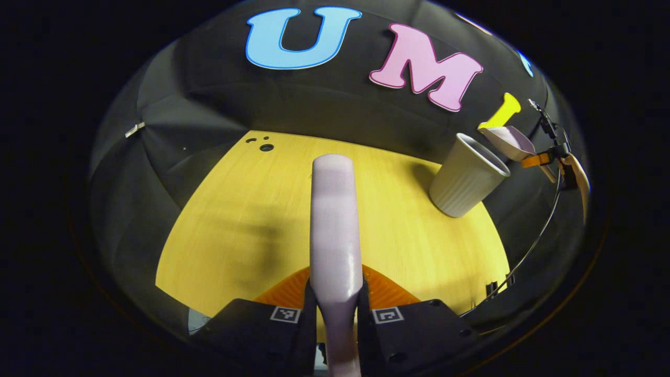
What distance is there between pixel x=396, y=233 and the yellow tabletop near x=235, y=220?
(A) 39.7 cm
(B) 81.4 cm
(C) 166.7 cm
A
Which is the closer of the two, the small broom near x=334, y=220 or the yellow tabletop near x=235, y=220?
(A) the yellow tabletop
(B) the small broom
B
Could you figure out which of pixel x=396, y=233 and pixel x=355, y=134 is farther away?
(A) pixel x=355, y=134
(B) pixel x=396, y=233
A
